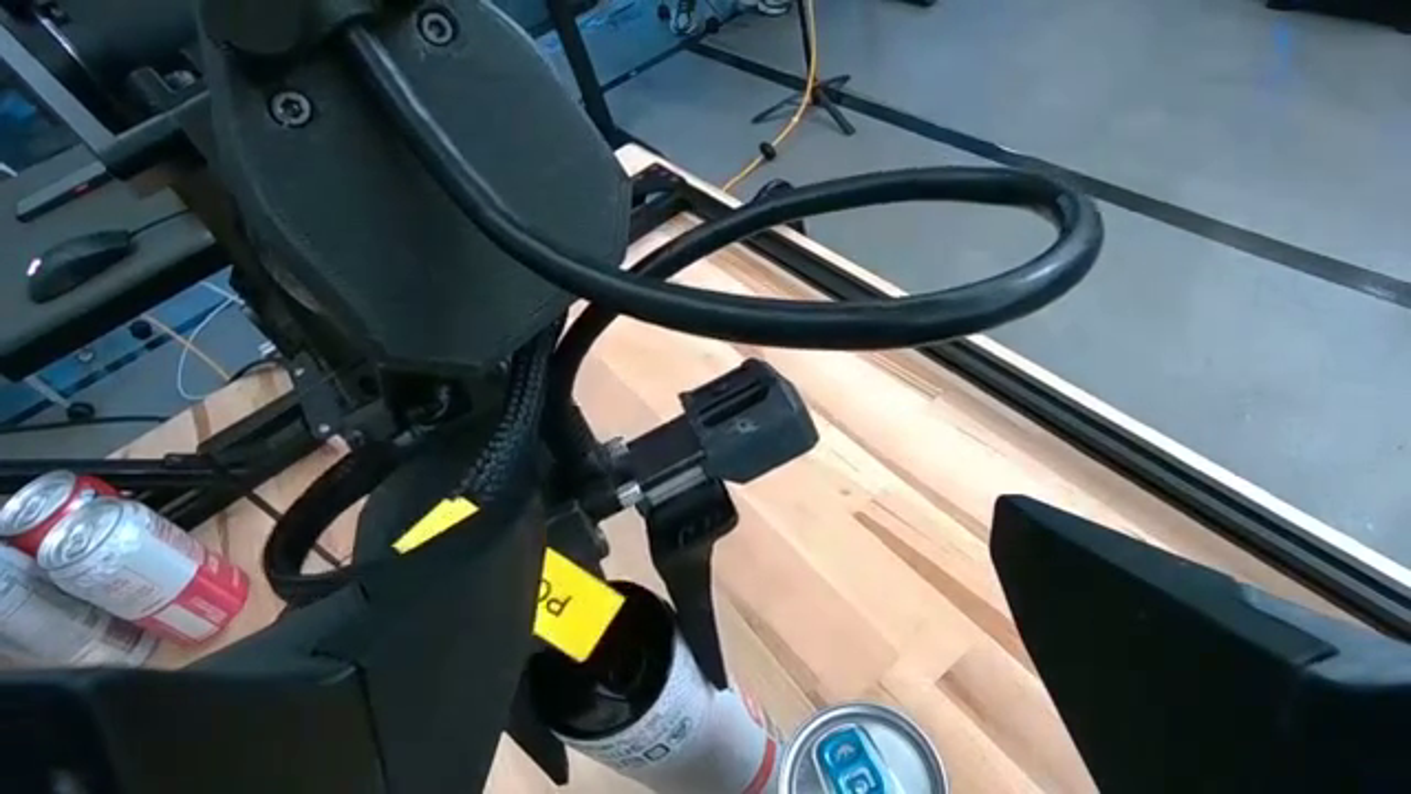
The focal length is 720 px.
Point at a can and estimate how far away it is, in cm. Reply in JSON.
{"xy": [120, 559], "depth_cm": 47.2}
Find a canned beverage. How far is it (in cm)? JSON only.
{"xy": [60, 492], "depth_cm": 50.1}
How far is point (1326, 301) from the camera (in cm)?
153.9
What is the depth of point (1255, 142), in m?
1.94
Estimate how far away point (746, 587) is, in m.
0.47
